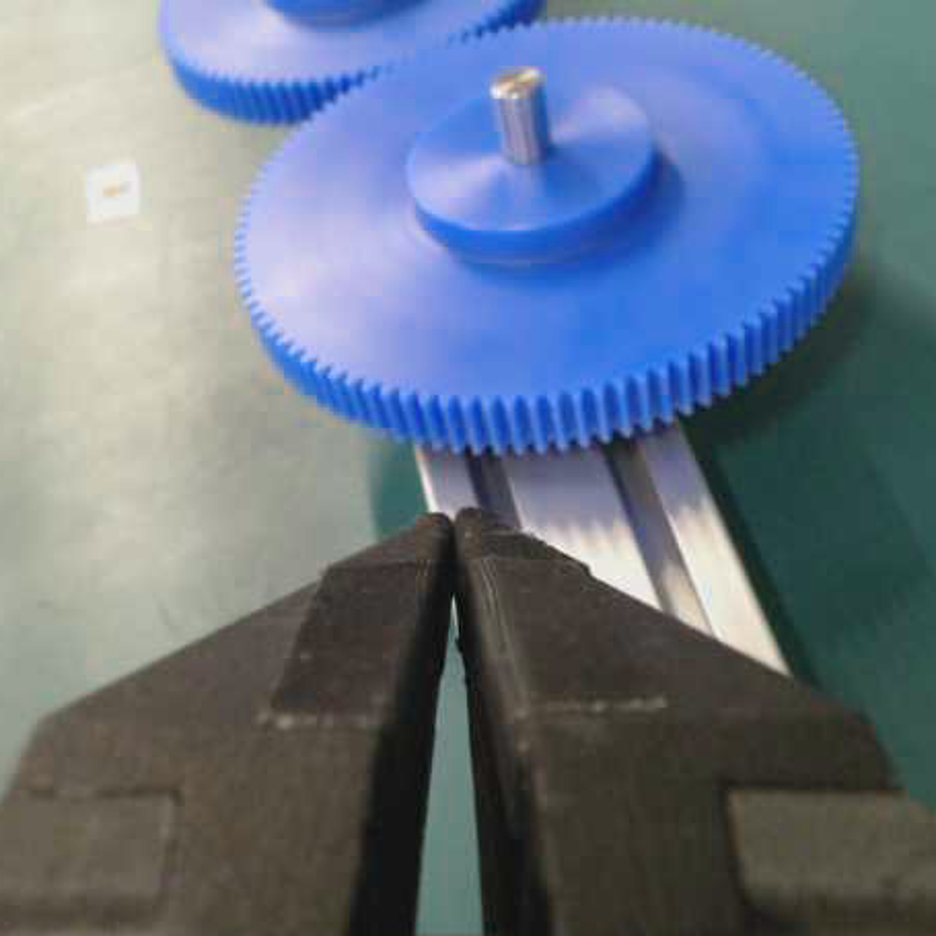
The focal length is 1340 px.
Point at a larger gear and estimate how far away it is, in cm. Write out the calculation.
Position in the image: (544, 289)
Opposite edges: (236, 263), (857, 207)
Size in the image = sqrt((857 - 236)^2 + (263 - 207)^2) = 624 px
True size ≈ 14.6 cm
Distance from the camera = focal length * true size / size in the image = 1340 * 14.6 / 624 = 31.4 cm
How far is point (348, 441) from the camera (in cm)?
35.4
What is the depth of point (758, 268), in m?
0.291
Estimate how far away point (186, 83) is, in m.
0.403
